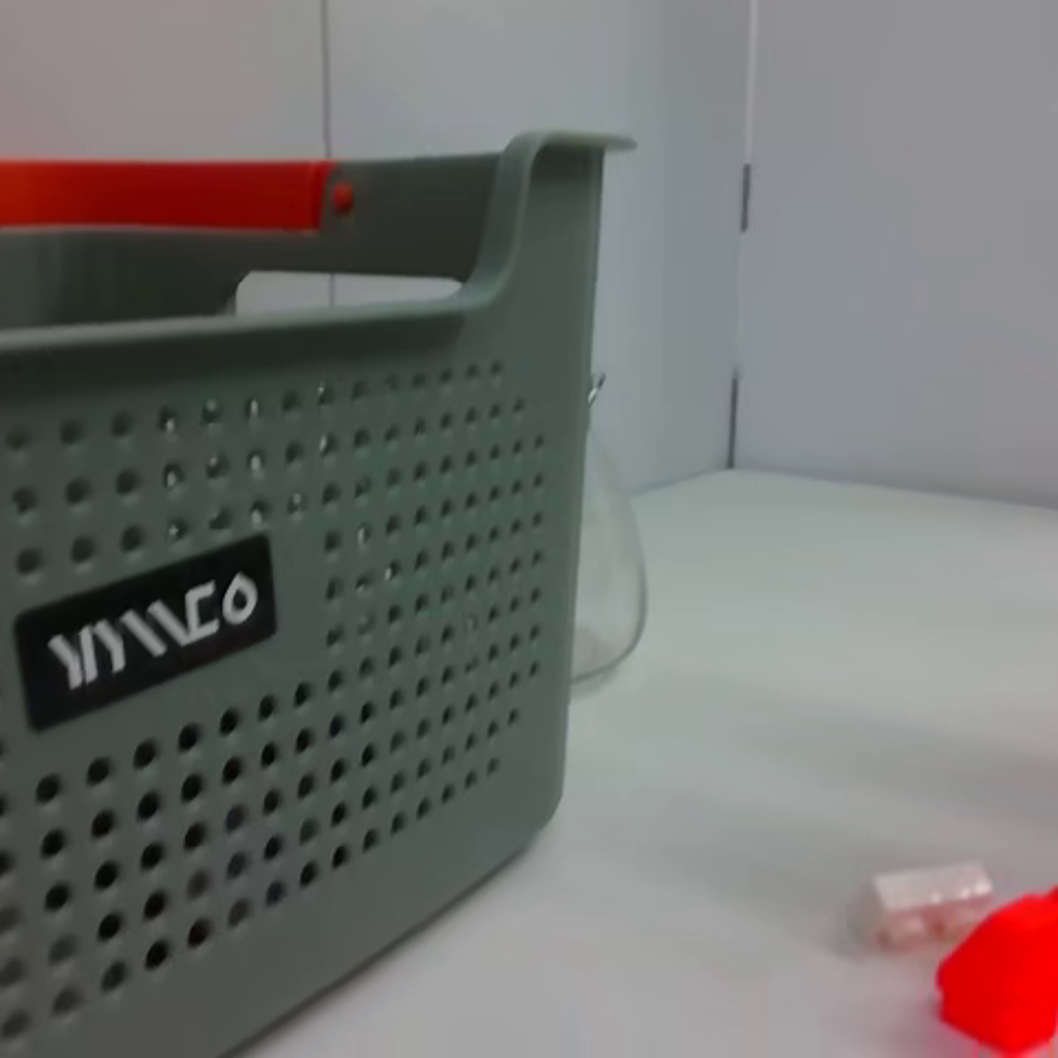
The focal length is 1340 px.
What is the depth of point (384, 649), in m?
0.299
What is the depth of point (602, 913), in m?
0.352
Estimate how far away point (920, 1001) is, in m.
0.313
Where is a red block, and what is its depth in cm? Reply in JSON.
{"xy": [1015, 970], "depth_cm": 28.8}
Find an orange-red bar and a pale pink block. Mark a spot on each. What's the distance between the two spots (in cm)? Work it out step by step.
Orange-red bar: at (18, 195), depth ≈ 48.5 cm
Pale pink block: at (929, 900), depth ≈ 33.1 cm
Gap in the image plane ≈ 34.0 cm
Depth gap = 48.5 - 33.1 = 15.4 cm
Straight-line distance = √(gap in the image plane² + depth gap²) = √(34.0² + 15.4²) = 37.3 cm
